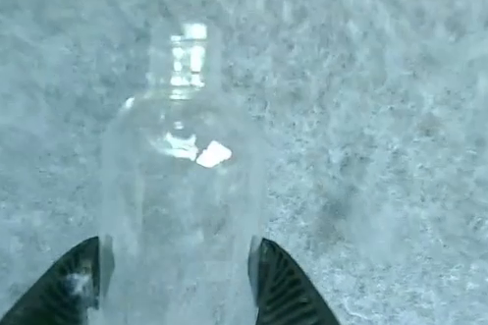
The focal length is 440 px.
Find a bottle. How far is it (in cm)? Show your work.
Position in the image: (184, 164)
Edge pixels: (102, 211), (259, 218)
Apparent span = √((259 - 102)² + (218 - 211)²) = 157 px
Actual span ≈ 5.6 cm
Depth = focal length × actual span / apparent span = 440 × 5.6 / 157 = 15.7 cm
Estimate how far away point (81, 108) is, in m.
0.152
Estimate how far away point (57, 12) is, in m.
0.143
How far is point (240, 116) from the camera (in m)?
0.150
